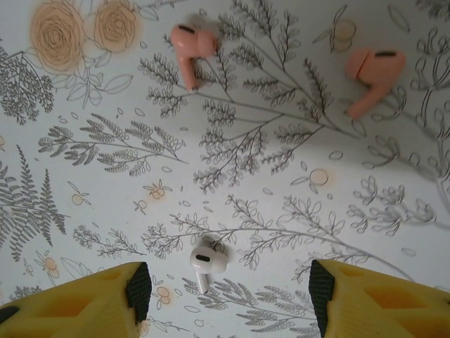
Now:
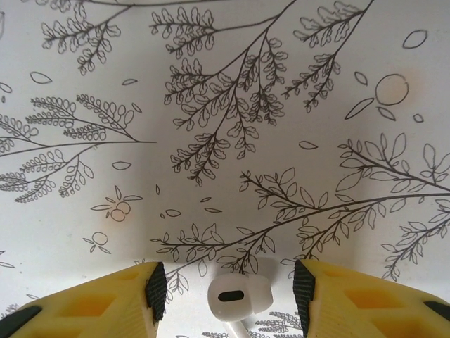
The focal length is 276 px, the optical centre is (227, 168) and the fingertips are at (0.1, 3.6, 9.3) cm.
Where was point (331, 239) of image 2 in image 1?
[268, 247]
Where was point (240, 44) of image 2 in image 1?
[245, 129]
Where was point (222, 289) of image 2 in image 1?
[199, 253]
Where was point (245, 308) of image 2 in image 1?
[208, 267]
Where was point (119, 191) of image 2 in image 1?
[161, 183]
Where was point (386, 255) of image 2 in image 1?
[297, 266]
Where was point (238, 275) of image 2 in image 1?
[211, 249]
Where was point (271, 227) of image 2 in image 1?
[237, 229]
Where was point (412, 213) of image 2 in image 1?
[316, 247]
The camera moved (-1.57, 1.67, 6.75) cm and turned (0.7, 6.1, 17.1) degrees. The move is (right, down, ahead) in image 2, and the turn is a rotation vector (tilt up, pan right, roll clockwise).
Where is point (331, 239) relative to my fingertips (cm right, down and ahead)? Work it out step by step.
Match in image 1: (268, 247)
Lens distortion: small
With the camera's turn undone = (268, 247) rotated by (-0.7, -6.1, -17.1) degrees = (260, 238)
Disparity in x = 260 - 331 = -71 px
Pixels from centre = 260 - 227 = 33 px
Depth = (focal length × move right - pixels from centre × move ahead) / disparity = (276 × (-1.57) - 33 × 6.75) / (-71) = (-433.32 - 222.75) / (-71) = -656.07 / (-71) = 9.2 cm
Right of the camera = (x - centre x) × depth / focal length = (331 - 227) × 9.2 / 276 = 3.5 cm
Down from the camera = (y - centre y) × depth / focal length = (239 - 168) × 9.2 / 276 = 2.4 cm
Offset = (right, down, depth) - fingertips = (3.5, 2.4, 9.2) - (0.1, 3.6, 9.3) = (3.4, -1.2, -0.1) cm
Between the fingers? maybe
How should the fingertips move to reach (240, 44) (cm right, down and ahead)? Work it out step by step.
Match in image 1: (245, 129)
Lens distortion: small
With the camera's turn undone = (245, 129) rotated by (-0.7, -6.1, -17.1) degrees = (204, 133)
Disparity in y = 133 - 44 = 89 px
Pixels from centre = 133 - 168 = -35 px
Depth = (focal length × move down - pixels from centre × move ahead) / disparity = (276 × 1.67 - (-35) × 6.75) / 89 = (460.92 - (-236.25)) / 89 = 697.17 / 89 = 7.8 cm
Right of the camera = (x - centre x) × depth / focal length = (240 - 227) × 7.8 / 276 = 0.4 cm
Down from the camera = (y - centre y) × depth / focal length = (44 - 168) × 7.8 / 276 = -3.5 cm
Offset = (right, down, depth) - fingertips = (0.4, -3.5, 7.8) - (0.1, 3.6, 9.3) = (0.3, -7.1, -1.5) cm
Between the fingers? no
